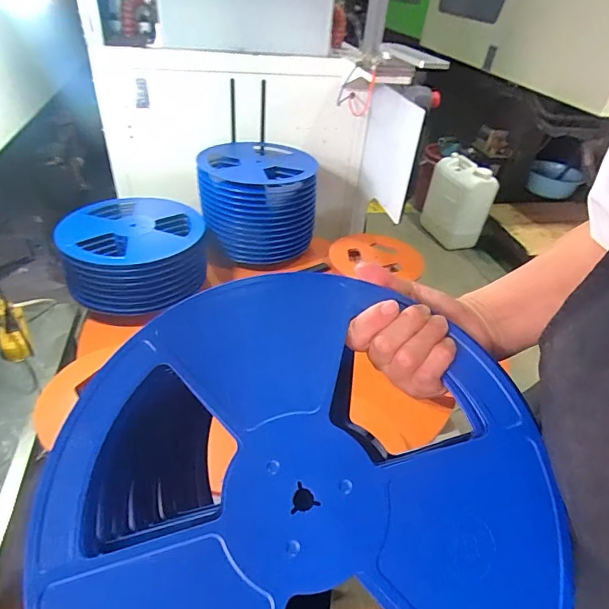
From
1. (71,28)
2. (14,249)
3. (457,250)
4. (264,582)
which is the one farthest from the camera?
(457,250)

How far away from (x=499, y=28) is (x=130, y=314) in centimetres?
246.8

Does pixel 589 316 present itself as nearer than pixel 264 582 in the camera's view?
Yes

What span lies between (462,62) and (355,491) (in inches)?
103.18

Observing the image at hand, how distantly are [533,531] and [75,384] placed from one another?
75.8 centimetres

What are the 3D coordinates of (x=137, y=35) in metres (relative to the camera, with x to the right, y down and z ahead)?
(-0.479, -0.774, 1.234)

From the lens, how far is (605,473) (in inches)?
8.21

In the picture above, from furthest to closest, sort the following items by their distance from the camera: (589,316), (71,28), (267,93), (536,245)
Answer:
1. (536,245)
2. (267,93)
3. (71,28)
4. (589,316)

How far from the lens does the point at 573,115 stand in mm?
2167

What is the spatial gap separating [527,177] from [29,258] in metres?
2.55

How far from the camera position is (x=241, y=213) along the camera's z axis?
1.02 metres

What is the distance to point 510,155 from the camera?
95.12 inches

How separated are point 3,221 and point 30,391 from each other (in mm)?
1079

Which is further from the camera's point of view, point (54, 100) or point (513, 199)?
point (513, 199)

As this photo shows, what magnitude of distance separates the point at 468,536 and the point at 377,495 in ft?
0.19

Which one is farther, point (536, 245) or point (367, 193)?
point (536, 245)

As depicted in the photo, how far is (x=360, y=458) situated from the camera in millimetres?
280

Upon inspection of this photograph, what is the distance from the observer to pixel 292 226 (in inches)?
44.27

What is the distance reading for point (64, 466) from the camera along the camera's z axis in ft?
0.89

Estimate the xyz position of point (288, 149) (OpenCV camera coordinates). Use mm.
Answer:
(-46, -434, 1204)

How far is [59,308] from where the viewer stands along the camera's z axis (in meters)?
1.05

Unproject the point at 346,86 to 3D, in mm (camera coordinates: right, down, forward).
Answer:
(115, -603, 1187)

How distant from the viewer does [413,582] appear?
254 millimetres
